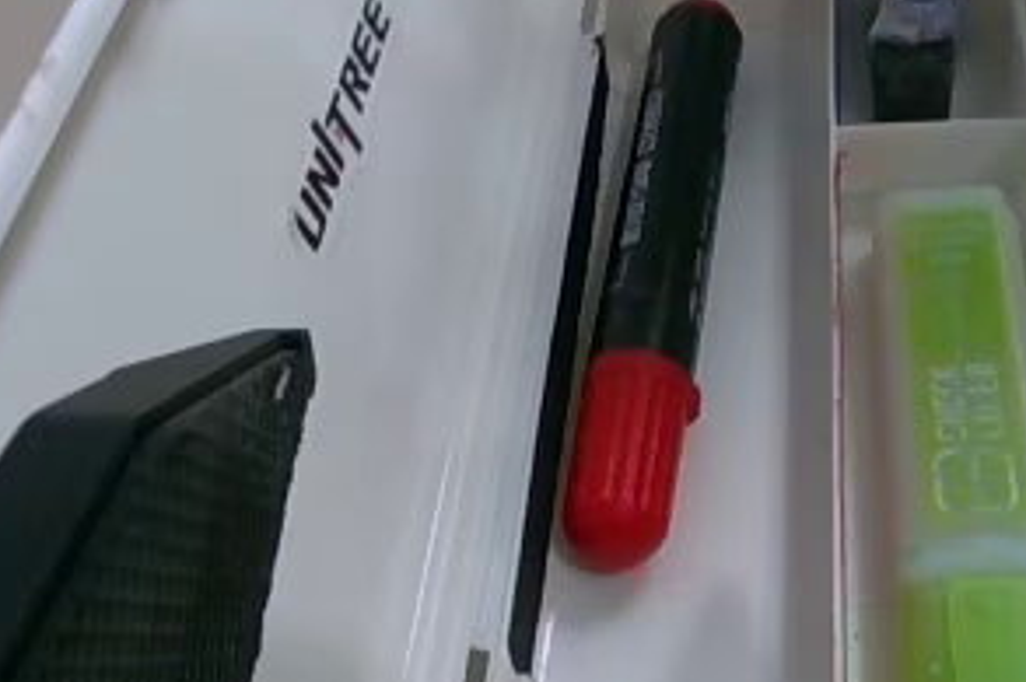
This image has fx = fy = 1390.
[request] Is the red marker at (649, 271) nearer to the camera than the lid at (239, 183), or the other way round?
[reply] The lid is closer to the camera.
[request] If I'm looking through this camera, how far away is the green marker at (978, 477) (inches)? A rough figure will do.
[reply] It's 8in away.
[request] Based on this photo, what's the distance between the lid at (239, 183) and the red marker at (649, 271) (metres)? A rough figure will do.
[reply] approx 0.07m
